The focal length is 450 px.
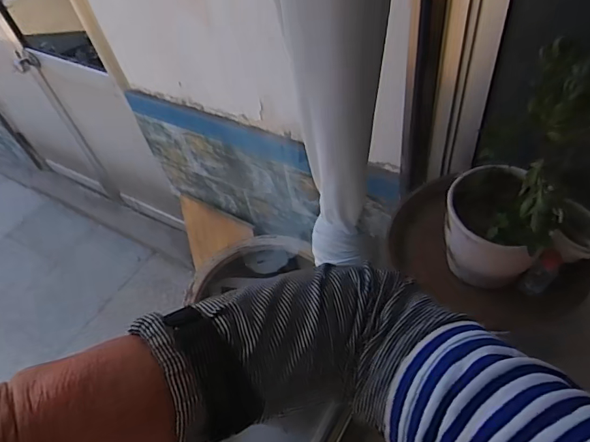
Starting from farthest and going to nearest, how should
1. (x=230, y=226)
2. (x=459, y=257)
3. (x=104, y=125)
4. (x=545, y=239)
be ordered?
(x=104, y=125), (x=230, y=226), (x=459, y=257), (x=545, y=239)

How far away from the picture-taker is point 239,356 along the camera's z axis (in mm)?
264

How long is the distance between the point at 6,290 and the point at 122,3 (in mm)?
1528

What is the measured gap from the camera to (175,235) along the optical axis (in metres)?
2.220

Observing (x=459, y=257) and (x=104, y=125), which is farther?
(x=104, y=125)

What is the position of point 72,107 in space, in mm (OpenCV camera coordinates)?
(-895, -458, 1881)

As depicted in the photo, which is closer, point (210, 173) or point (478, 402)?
point (478, 402)

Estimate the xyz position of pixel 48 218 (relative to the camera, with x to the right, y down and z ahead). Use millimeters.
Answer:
(-1309, -15, 2486)

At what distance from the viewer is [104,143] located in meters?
2.018

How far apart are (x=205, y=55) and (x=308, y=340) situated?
1.034 meters

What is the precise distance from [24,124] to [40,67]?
62.1 centimetres

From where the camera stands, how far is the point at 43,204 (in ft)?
8.491

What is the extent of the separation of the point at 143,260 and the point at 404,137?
1.641 m

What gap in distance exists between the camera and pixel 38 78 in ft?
5.833

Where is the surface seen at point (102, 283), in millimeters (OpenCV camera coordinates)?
(-881, 286, 2127)

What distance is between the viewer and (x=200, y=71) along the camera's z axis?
1.217m

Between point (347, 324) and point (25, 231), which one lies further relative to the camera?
point (25, 231)

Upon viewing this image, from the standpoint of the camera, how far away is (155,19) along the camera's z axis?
46.24 inches

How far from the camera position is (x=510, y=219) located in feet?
2.167

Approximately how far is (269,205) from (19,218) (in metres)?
1.779

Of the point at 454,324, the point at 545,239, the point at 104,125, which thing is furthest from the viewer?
the point at 104,125

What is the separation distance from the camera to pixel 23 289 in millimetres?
2109

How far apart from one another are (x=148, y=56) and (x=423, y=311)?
121.2cm
